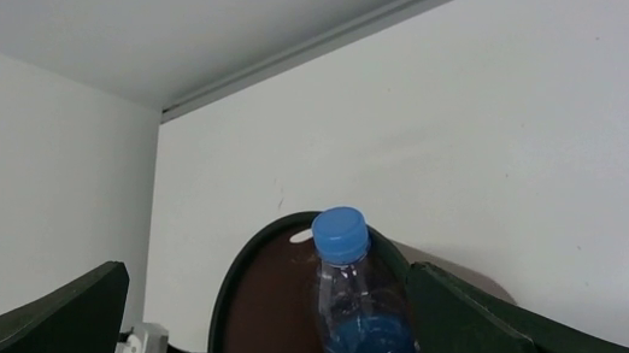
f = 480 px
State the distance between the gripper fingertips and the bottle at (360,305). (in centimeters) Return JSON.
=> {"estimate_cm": 16.8}
